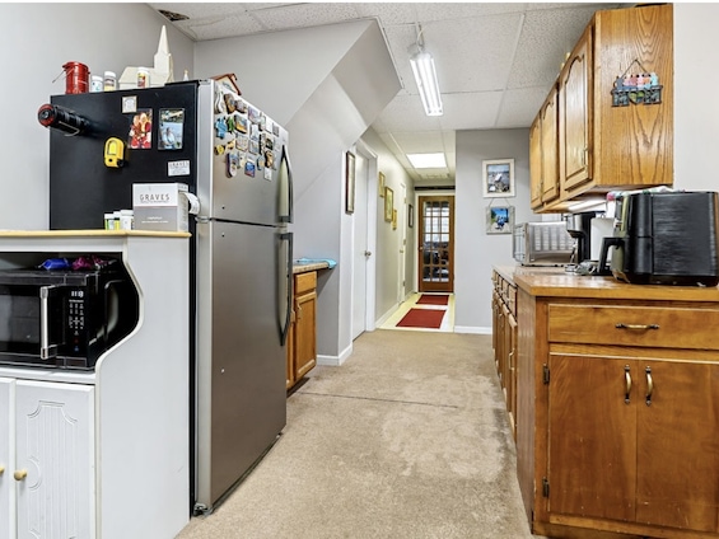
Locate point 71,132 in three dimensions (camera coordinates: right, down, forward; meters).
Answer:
(-1.17, -0.56, 1.70)

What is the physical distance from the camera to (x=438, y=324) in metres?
6.01

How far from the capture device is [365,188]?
211 inches

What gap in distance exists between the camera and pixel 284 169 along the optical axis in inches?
87.6

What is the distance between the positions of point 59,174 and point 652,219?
2.40 meters

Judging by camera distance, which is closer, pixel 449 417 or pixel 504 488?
pixel 504 488

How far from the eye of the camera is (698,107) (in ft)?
7.02

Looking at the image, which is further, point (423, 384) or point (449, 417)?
point (423, 384)

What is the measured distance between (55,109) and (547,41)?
2.93m

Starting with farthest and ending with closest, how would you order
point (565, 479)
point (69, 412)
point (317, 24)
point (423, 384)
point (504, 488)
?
point (423, 384) → point (317, 24) → point (504, 488) → point (565, 479) → point (69, 412)

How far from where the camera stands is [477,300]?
5.34 m

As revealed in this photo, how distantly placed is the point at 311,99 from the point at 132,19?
111 centimetres

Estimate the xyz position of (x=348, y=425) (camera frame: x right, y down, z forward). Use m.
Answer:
(-0.07, 0.95, 2.59)

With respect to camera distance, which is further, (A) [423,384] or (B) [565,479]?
(A) [423,384]

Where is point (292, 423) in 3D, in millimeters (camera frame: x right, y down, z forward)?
(-414, 945, 2587)

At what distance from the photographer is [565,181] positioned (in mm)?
2826

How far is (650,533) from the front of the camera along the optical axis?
1.51 m

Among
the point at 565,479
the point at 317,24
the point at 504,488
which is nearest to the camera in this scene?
the point at 565,479

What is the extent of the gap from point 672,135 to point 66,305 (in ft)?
8.76

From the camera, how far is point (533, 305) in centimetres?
162

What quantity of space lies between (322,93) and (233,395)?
209cm

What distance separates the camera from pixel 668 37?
210cm

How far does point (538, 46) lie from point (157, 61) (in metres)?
2.50
